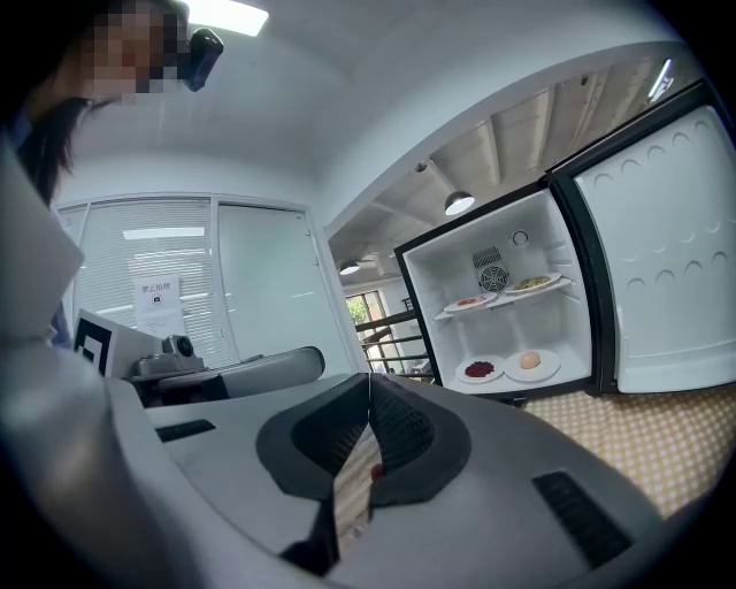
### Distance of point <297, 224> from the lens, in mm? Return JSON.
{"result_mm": 1655}

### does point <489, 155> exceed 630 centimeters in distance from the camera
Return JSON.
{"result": false}

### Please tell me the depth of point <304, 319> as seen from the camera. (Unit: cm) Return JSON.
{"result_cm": 141.8}

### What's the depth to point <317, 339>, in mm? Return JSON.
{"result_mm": 1438}

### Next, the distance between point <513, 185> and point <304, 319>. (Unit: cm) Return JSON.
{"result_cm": 551.4}

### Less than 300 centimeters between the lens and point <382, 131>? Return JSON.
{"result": true}

